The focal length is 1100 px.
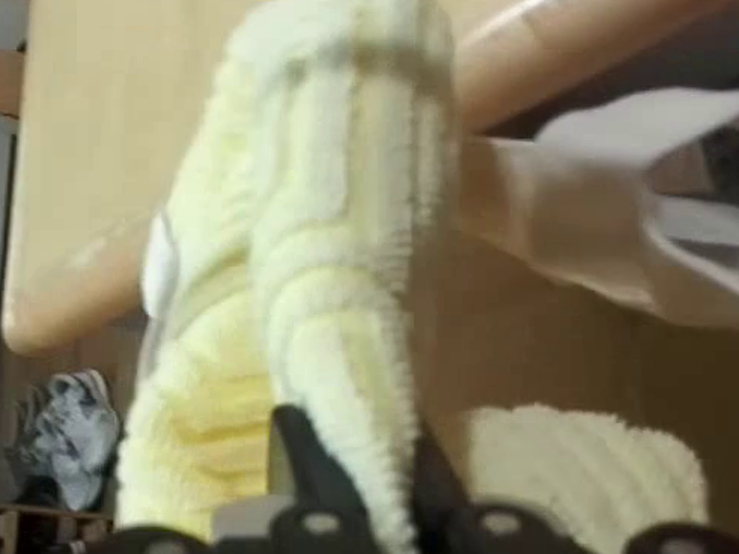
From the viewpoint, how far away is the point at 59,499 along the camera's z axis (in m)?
2.015

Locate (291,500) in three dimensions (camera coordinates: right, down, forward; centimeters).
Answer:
(-1.0, 2.9, 14.1)

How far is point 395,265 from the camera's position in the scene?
0.542 feet

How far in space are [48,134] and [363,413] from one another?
1.443 feet

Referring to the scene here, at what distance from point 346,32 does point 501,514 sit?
0.275ft

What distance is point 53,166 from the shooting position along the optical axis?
537 millimetres

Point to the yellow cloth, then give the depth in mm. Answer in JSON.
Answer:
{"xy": [337, 210], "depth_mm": 168}

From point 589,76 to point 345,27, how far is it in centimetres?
14.4

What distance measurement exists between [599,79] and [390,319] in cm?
17.3

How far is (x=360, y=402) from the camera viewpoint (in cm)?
15.0

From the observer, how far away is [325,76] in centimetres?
17.8

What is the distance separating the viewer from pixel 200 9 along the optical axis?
44.0 cm

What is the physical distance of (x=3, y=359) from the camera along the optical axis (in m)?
2.577

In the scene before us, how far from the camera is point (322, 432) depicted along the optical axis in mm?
152

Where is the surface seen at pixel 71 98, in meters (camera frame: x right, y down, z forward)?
(-0.146, -0.088, 0.535)
